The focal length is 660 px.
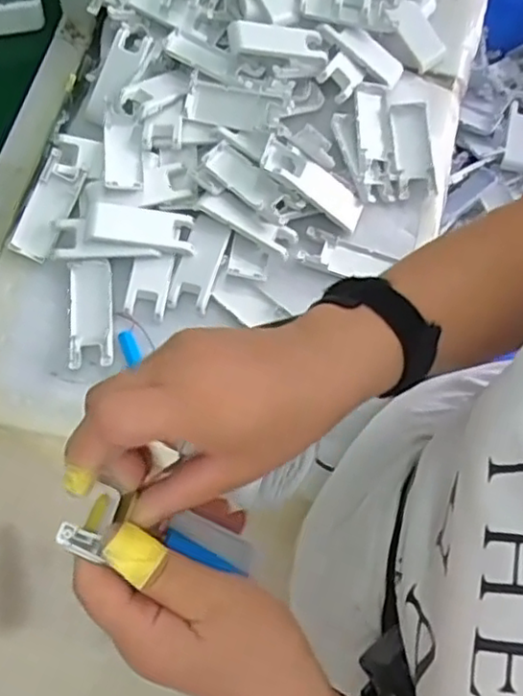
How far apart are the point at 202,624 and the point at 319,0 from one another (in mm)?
622

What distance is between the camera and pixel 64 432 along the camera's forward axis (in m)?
0.588

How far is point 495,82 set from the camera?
2.982 feet

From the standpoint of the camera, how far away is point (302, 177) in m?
0.642

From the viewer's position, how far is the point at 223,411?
0.274 meters

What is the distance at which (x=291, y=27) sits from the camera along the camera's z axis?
2.171 ft

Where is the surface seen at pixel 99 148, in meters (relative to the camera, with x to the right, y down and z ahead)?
(-0.157, -0.194, 0.618)

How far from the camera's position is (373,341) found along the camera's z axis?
0.321 m

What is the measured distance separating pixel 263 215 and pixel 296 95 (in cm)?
15.7

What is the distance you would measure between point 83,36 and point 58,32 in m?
0.028

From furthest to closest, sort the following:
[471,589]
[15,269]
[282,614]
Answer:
[15,269], [282,614], [471,589]

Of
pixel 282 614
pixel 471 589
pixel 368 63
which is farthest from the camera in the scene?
pixel 368 63

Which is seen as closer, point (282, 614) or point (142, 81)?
point (282, 614)

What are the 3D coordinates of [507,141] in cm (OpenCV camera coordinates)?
(33.6, -28.4, 90.2)

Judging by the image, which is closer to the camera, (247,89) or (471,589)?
(471,589)

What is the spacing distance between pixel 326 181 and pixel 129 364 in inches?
10.47

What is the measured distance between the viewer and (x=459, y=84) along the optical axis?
747 millimetres

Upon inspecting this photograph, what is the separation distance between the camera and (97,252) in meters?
0.610

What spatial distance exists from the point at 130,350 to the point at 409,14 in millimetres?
478

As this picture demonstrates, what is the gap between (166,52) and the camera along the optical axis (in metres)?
0.648

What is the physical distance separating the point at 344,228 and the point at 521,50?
19.76 inches

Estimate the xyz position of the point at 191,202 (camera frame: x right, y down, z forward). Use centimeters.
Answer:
(-6.9, -14.3, 63.6)

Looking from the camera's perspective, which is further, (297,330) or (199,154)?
(199,154)
